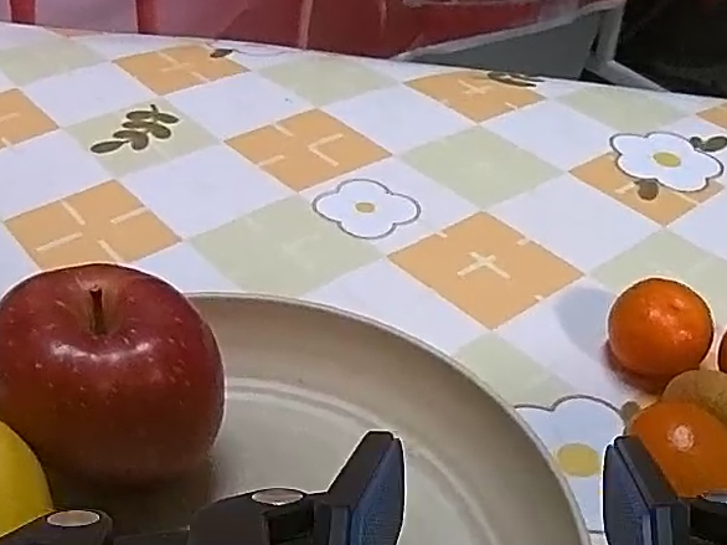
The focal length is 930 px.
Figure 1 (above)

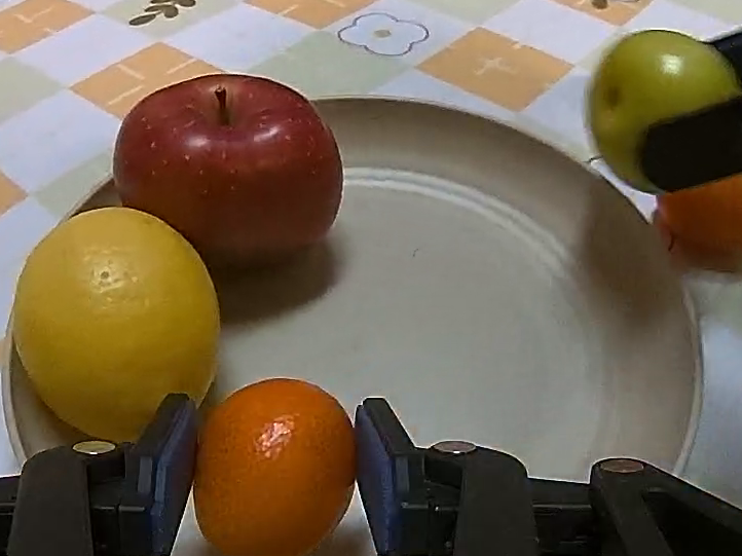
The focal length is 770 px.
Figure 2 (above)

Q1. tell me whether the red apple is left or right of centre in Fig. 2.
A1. Left

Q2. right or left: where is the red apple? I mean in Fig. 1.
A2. Left

